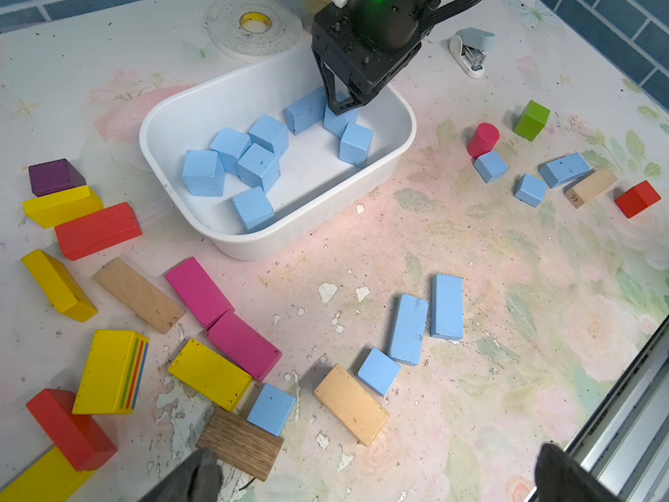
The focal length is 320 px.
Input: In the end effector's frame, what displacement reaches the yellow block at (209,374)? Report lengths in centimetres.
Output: Move 13.4cm left, 10.5cm down and 13.6cm forward.
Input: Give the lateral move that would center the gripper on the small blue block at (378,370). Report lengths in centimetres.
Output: About 0.3cm right.
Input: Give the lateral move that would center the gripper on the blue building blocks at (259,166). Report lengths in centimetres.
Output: About 11.6cm left.
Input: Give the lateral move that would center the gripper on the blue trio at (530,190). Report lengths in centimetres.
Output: About 19.1cm right.
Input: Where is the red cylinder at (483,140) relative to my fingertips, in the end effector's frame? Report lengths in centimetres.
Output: You'd move 13.2cm right, 3.6cm up and 35.3cm forward.
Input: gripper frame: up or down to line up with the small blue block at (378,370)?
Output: It's down.
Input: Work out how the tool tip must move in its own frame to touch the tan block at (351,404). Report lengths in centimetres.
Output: Shift 1.9cm left, 12.2cm down and 12.3cm forward.
